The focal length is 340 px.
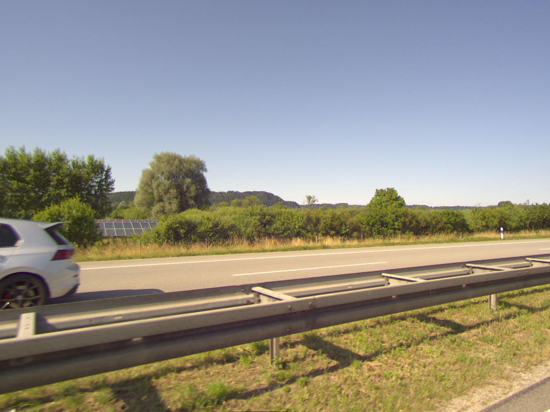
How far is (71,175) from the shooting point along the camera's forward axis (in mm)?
60374

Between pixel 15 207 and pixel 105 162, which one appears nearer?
pixel 15 207

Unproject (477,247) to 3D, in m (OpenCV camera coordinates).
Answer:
(10.21, 2.03, 17.52)

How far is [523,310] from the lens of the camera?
17.1 feet

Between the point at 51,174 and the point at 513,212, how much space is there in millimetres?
74696

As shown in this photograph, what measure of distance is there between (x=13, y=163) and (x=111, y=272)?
6996 centimetres

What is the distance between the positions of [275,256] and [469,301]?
8.12 meters

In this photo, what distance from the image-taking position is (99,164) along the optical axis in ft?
214

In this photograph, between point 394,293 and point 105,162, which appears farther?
point 105,162

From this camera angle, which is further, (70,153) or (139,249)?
(70,153)

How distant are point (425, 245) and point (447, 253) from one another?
4908 mm

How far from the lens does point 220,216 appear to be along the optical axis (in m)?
27.0

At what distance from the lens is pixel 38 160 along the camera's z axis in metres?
59.2

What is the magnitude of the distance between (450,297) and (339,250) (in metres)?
12.0

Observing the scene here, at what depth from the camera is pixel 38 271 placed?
15.5ft

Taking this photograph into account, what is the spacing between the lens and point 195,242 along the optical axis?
6.19 meters

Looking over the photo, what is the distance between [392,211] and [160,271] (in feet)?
117

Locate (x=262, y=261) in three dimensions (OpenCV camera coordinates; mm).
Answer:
(-431, 1818, 11427)

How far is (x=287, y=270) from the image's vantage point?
9324mm

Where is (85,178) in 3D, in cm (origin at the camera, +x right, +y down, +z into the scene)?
(-3516, -499, 6150)

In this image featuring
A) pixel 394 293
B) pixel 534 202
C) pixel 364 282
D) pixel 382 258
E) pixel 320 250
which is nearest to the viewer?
pixel 394 293

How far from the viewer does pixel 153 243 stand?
575 cm

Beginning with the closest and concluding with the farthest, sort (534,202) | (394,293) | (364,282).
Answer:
(394,293) < (364,282) < (534,202)
